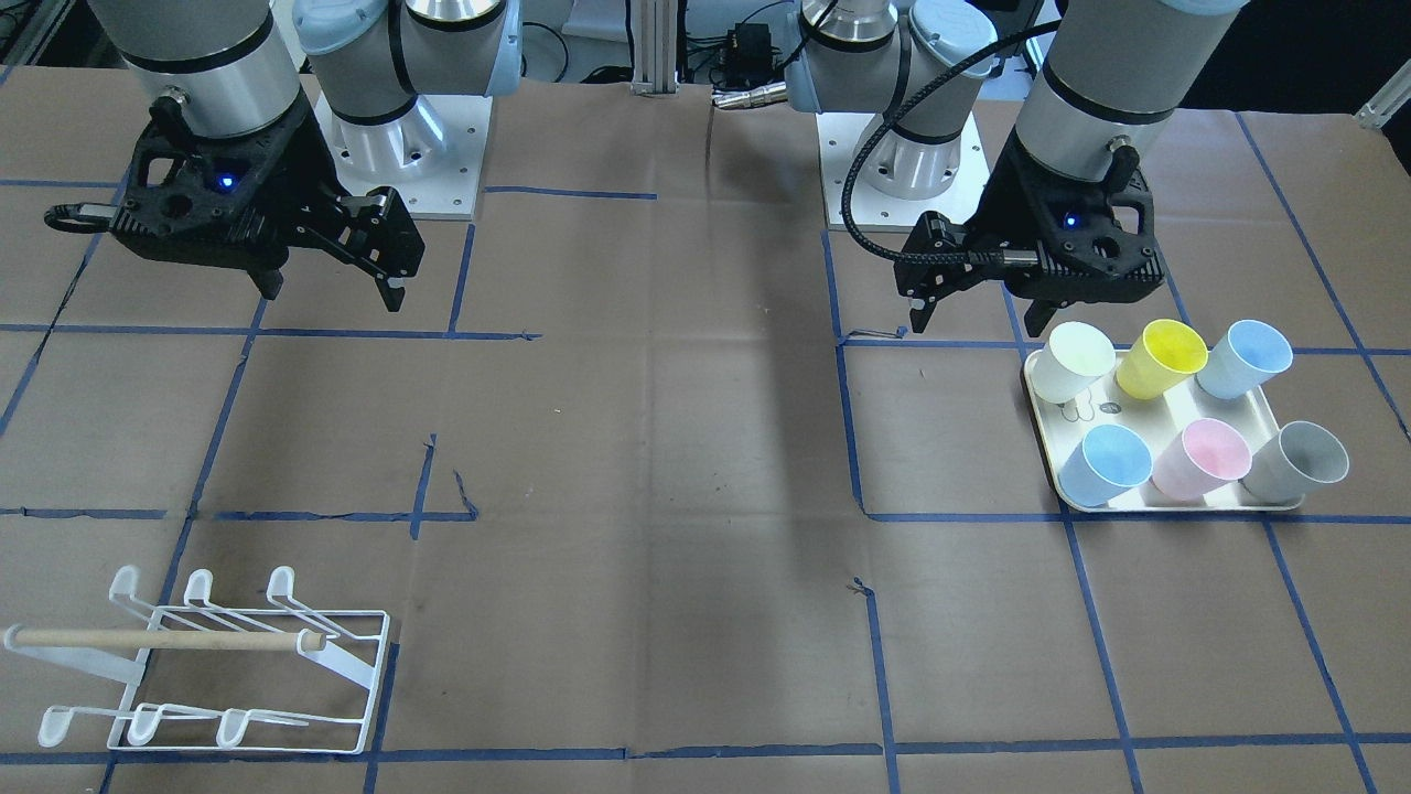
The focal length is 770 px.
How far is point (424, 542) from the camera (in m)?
0.83
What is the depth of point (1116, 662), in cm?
80.0
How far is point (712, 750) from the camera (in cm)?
73.9
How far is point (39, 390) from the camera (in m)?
0.90
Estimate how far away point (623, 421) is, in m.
0.91
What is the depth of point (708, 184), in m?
1.11
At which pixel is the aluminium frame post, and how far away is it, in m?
(654, 22), 1.090 m
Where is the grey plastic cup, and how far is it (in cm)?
(1303, 457), 88.1 cm
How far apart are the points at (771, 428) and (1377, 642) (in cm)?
68.7
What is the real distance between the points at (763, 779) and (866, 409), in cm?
43.1
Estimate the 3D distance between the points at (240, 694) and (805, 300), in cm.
76.5
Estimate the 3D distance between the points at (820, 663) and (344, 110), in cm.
88.7
